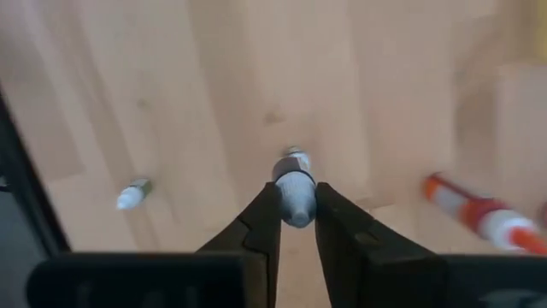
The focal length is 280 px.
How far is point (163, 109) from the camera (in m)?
0.262
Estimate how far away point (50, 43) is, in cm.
24.4
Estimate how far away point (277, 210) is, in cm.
8.1
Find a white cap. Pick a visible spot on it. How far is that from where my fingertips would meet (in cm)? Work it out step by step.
Where the fingertips would meet: pixel (301, 202), depth ≈ 10.9 cm
White cap: pixel (132, 196), depth ≈ 24.4 cm
Ahead = object depth − fingertip depth = 24.4 − 10.9 = 13.5 cm
Right of the fingertips ≈ -13.7 cm
Down from the fingertips ≈ 1.8 cm
Total distance = √(ahead² + right² + down²) = √(13.5² + (-13.7)² + 1.8²) = 19.3 cm
